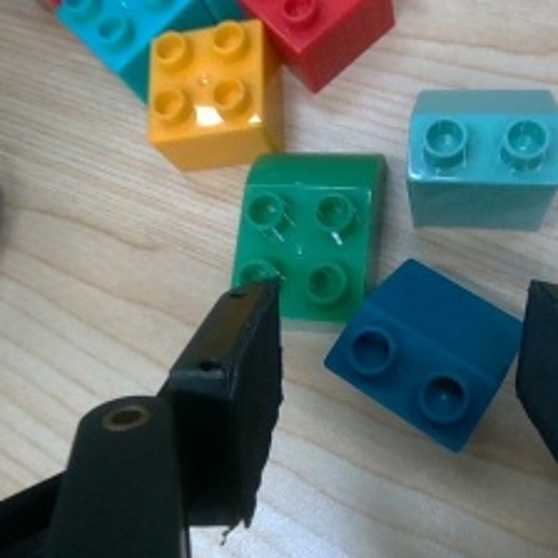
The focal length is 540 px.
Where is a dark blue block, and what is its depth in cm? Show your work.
Position in the image: (424, 352)
Endpoints: (359, 309), (495, 391)
Size in pixels = sqrt((495 - 359)^2 + (391 - 309)^2) = 159 px
Real size ≈ 3.1 cm
Depth = focal length * real size / size in pixels = 540 * 3.1 / 159 = 10.5 cm
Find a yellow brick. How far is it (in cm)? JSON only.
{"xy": [215, 103], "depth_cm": 13.4}
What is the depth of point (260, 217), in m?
0.128
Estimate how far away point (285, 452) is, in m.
0.136
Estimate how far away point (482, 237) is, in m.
0.138
